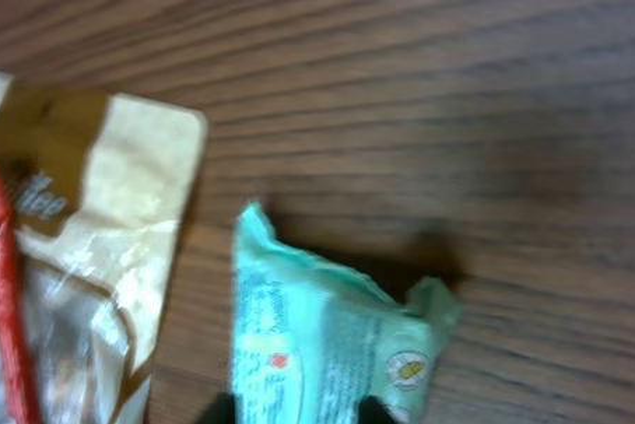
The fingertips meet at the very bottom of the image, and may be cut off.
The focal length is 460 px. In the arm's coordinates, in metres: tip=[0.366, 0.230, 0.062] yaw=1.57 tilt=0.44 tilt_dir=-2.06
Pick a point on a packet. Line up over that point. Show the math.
Packet: at (336, 344)
Spot straight below the gripper: (356, 341)
Gap right in the image ~ -0.007 m
Gap up in the image ~ -0.003 m
Image right, in the arm's axes = (cos(yaw), sin(yaw)) = (cos(1.57), sin(1.57)) = (0.001, 1.000)
Image up, in the arm's axes = (-sin(yaw), cos(yaw)) = (-1.000, 0.001)
Move = gap right * image right + gap up * image up = -0.007 * (0.001, 1.000) + (-0.003) * (-1.000, 0.001) = (0.003, -0.007) m
Goal = tip + move = (0.366, 0.230) + (0.003, -0.007) = (0.369, 0.223) m
Distance to move = sqrt(0.003**2 + (-0.007)**2) = 0.008 m
Lined up before moving (within 0.02 m)? 0.008 < 0.02, so yes
